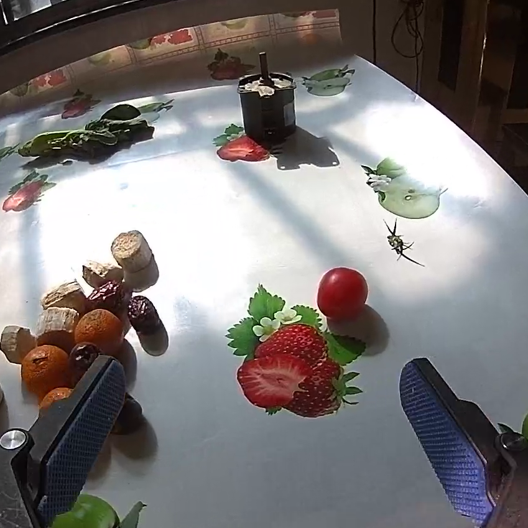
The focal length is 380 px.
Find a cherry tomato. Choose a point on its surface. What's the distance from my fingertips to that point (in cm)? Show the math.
Where the fingertips would meet: at (264, 359), depth ~ 12.9 cm
Cherry tomato: at (342, 292), depth ~ 21.1 cm
Forward = object depth - fingertip depth = 21.1 - 12.9 = 8.2 cm
Right of the fingertips ~ 4.5 cm
Down from the fingertips ~ -1.5 cm
Distance = sqrt(forward**2 + right**2 + down**2) = sqrt(8.2**2 + 4.5**2 + (-1.5)**2) = 9.5 cm
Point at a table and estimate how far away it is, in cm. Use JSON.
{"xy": [267, 509], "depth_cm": 15.1}
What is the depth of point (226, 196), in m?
0.327
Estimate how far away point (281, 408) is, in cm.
18.9
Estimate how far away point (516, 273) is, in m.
0.213
